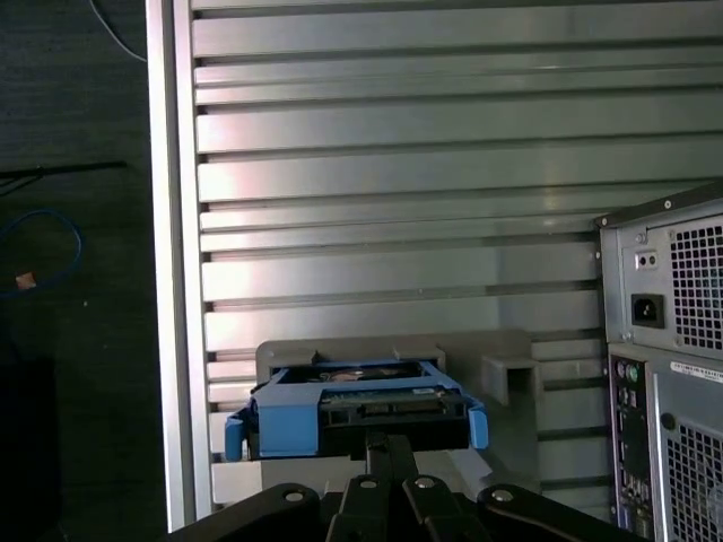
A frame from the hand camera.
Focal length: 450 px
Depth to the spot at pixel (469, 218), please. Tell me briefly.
0.362 meters from the camera.
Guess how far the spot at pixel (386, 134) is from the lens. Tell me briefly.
It's 0.361 meters away.
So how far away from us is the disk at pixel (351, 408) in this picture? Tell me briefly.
Depth: 0.201 meters.
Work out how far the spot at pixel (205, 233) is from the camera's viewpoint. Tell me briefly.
Estimated at 0.357 meters.
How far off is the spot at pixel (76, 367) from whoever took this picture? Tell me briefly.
That's 1.130 meters.
